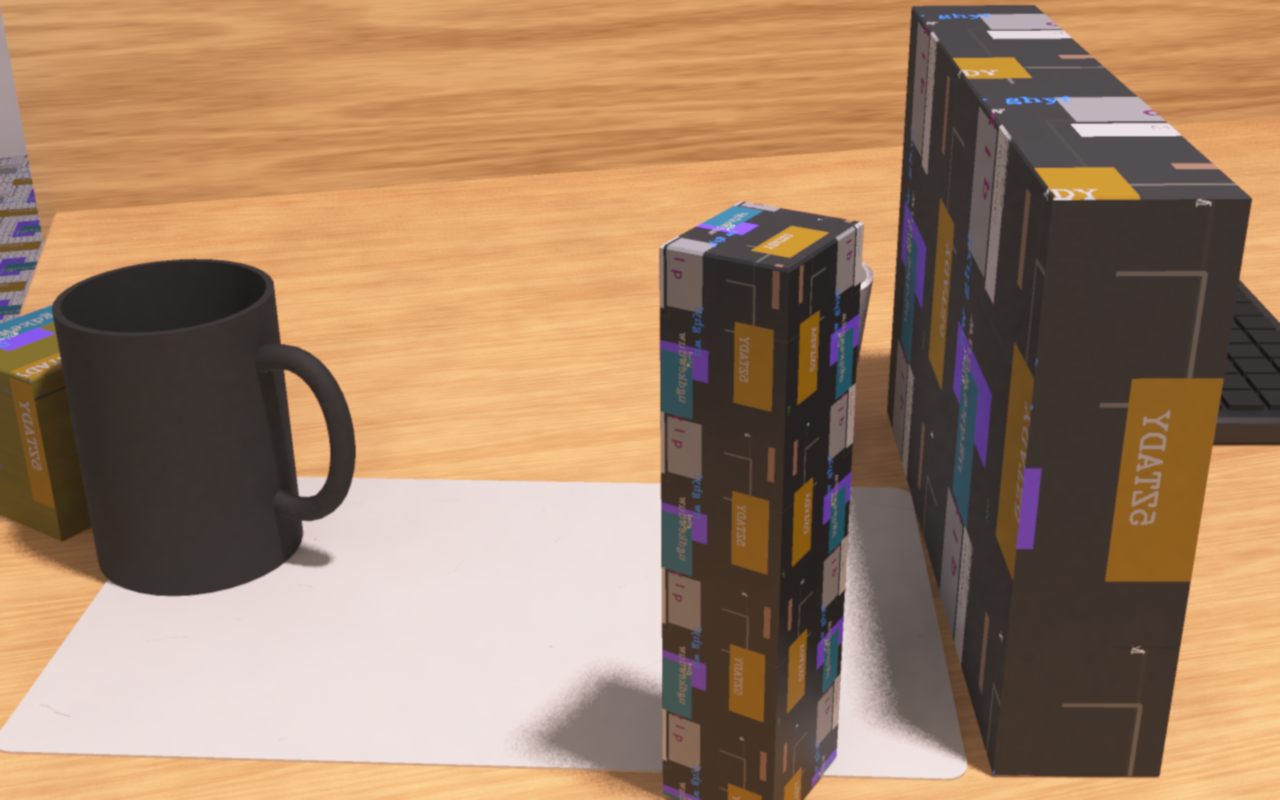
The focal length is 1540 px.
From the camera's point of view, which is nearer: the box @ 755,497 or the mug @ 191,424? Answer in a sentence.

The box is closest.

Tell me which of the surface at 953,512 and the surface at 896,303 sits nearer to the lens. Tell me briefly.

The surface at 953,512, I think.

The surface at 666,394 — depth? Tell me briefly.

Looks like 0.435 m.

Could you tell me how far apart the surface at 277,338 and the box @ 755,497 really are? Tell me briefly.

Somewhere around 0.254 m.

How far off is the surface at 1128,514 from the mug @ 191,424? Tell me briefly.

Best guess: 0.337 m.

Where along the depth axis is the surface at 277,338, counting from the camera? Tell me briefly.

About 0.608 m.

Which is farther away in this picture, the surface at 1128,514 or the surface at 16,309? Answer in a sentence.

The surface at 16,309 is further away.

